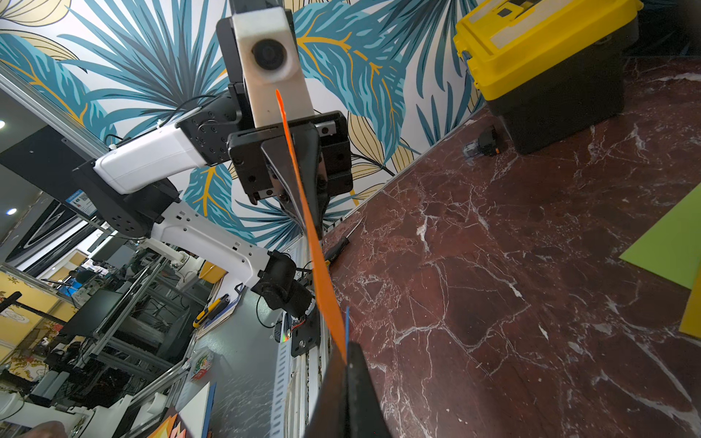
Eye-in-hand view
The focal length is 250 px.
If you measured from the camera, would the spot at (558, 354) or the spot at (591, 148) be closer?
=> Closer: the spot at (558, 354)
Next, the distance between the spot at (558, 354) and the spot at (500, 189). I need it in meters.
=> Roughly 0.256 m.
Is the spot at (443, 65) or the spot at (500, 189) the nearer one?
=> The closer one is the spot at (500, 189).
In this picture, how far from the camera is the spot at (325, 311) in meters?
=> The depth is 0.093 m.
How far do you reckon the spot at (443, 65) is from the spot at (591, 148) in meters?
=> About 0.406 m.
